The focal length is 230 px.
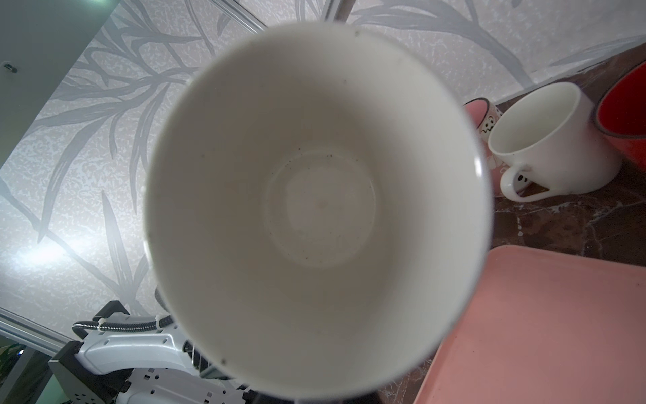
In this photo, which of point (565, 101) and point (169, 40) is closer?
point (565, 101)

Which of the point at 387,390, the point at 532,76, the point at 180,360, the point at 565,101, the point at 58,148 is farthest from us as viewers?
the point at 58,148

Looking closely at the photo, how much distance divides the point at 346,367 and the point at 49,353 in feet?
3.20

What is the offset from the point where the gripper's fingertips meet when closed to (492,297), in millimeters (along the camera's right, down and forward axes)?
(224, 59, 190)

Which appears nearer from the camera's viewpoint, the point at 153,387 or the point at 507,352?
the point at 507,352

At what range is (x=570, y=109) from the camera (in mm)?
229

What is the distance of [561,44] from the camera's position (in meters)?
0.36

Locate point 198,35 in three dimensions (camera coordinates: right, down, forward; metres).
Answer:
(-0.358, -0.485, 0.699)

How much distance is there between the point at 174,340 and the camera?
296 millimetres

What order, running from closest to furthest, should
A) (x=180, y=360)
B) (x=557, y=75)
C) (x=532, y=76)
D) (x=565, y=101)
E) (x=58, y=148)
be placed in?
(x=565, y=101), (x=180, y=360), (x=557, y=75), (x=532, y=76), (x=58, y=148)

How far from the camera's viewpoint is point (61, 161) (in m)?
0.63

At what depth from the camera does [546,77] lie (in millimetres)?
407

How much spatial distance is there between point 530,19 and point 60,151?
1.09 metres

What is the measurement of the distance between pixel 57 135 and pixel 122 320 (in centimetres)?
61.3

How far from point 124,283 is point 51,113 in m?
0.48

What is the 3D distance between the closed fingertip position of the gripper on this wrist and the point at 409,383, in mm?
328

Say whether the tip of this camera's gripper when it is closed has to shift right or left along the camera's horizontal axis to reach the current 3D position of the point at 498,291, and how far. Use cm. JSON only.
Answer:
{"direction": "right", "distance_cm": 22.9}

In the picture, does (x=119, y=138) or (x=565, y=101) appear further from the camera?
(x=119, y=138)

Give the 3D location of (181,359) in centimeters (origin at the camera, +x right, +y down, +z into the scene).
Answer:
(-16.5, 18.0, 28.2)

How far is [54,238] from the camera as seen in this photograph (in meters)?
0.63

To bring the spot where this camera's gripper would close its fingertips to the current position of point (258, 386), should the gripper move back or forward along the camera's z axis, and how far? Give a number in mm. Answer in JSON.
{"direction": "back", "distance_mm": 38}

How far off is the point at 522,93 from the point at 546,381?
439 mm

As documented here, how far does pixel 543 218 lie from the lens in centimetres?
28.1

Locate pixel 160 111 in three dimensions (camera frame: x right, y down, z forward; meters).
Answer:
(-0.460, -0.260, 0.681)

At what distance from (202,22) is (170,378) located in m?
0.87

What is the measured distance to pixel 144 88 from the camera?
671mm

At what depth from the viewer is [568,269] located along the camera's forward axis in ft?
0.77
